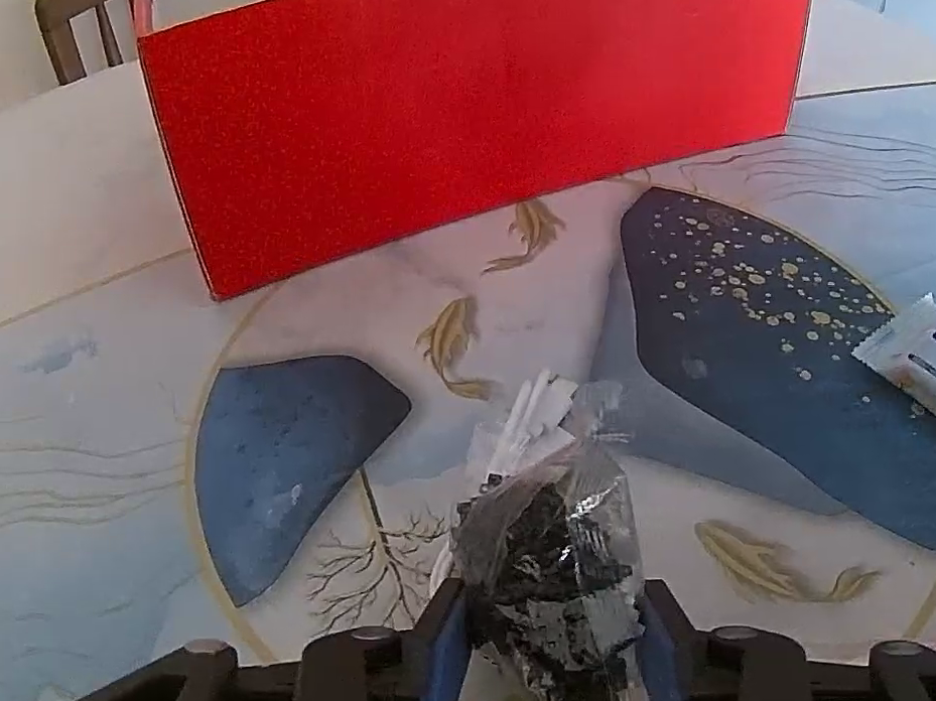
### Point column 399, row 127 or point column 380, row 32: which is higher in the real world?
point column 380, row 32

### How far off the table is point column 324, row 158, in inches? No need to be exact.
2 inches

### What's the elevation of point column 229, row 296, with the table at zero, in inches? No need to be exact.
0 inches

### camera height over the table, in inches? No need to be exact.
7 inches

